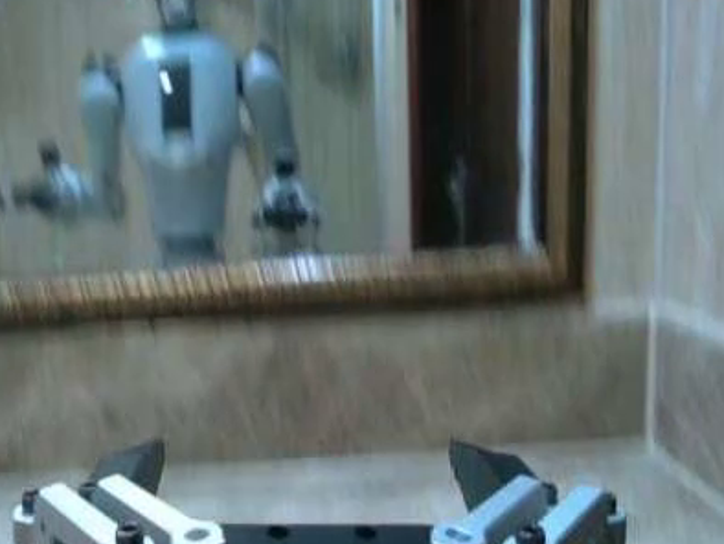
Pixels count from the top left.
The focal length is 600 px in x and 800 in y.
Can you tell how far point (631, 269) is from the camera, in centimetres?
72.5
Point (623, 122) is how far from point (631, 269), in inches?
4.9
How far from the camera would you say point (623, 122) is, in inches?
28.0
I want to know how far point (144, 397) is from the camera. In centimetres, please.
65.3
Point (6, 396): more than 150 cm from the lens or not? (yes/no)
No.
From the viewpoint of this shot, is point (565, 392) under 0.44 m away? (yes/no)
No.
